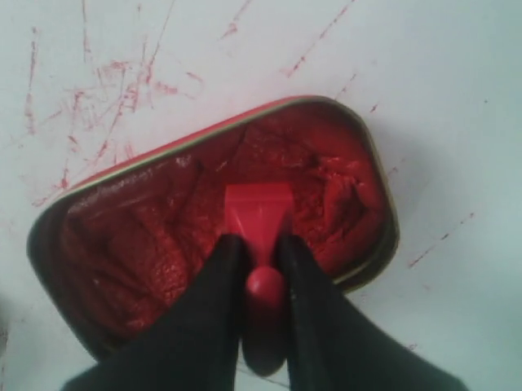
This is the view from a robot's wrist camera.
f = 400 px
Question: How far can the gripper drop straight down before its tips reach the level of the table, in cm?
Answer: approx. 5.3 centimeters

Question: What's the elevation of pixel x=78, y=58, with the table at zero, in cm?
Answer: approx. 0.0 centimeters

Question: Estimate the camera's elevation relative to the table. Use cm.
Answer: approx. 15.9 centimeters

